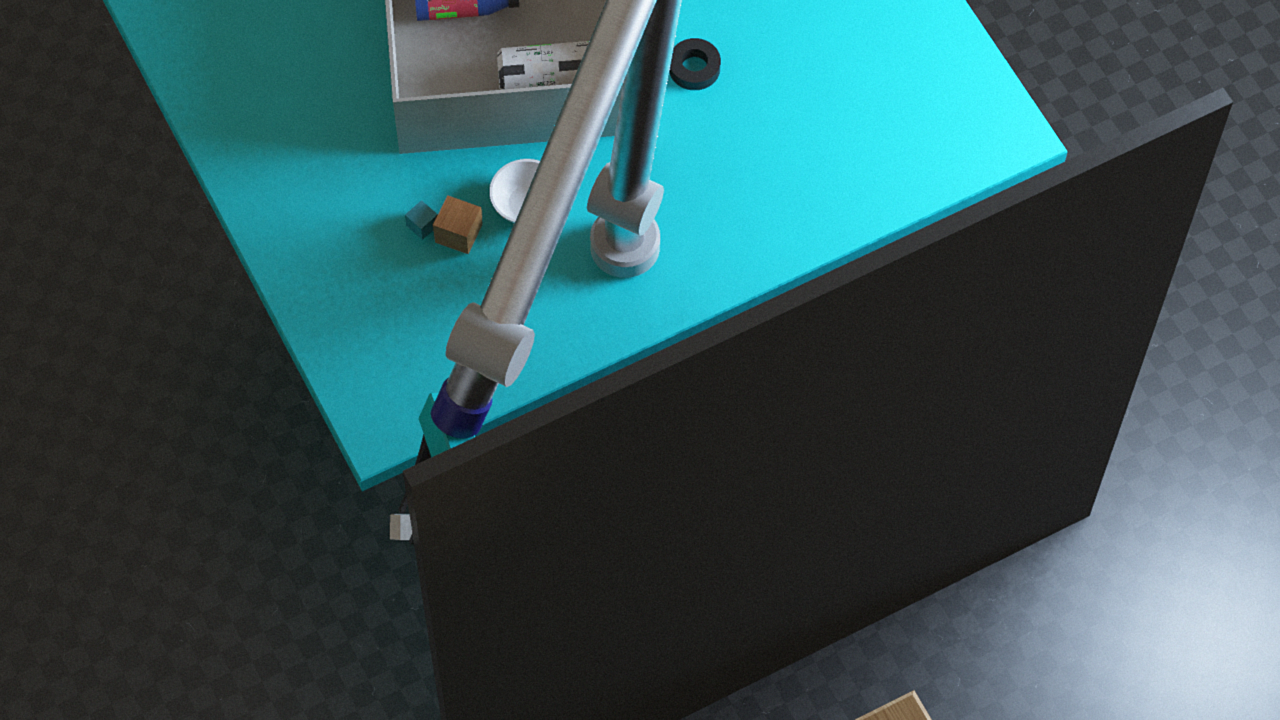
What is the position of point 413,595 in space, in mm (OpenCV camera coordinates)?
(-306, 318, 4140)

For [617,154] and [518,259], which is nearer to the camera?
[518,259]

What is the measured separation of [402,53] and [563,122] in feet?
2.31

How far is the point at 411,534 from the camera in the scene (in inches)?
126.74

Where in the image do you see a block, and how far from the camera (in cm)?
[421, 219], 359.6 cm

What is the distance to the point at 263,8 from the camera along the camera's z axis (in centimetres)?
375.6

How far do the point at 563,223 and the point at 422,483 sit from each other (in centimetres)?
29.7

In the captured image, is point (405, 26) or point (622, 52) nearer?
point (622, 52)

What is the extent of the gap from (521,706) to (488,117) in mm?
714

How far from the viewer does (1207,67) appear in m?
4.52

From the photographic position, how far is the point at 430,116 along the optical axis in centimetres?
359.6

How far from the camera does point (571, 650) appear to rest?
3.63 metres

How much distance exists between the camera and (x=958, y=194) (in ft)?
11.96

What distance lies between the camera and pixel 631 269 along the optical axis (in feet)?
11.72

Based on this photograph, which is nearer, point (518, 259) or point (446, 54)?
point (518, 259)

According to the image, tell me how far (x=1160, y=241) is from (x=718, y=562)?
64.3 cm

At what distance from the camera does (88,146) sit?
175.09 inches

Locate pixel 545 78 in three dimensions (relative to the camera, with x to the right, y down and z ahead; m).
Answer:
(-0.113, -0.336, 3.650)
